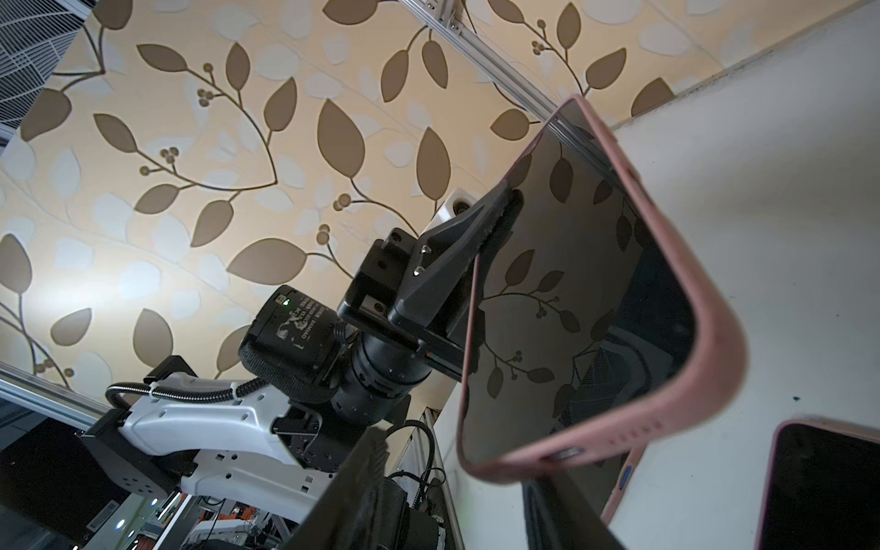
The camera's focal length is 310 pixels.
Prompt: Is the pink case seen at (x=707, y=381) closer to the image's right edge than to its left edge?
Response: Yes

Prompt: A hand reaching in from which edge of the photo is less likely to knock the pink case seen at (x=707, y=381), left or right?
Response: Left

